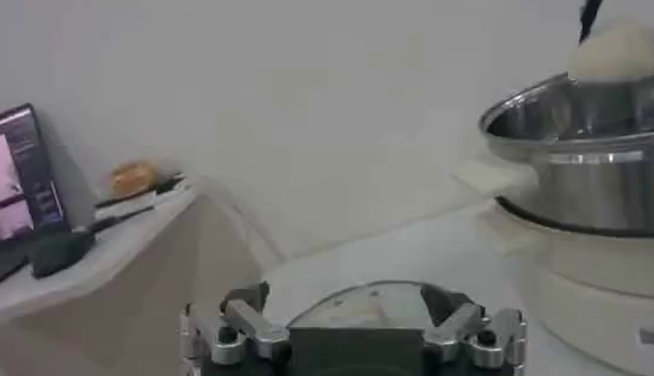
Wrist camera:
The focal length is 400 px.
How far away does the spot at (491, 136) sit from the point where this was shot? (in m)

0.363

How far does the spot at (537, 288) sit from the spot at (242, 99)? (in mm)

552

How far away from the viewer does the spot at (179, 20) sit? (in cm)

68.9

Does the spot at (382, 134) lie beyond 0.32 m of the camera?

Yes.

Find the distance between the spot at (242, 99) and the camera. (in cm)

71.5

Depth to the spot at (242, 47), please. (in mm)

691

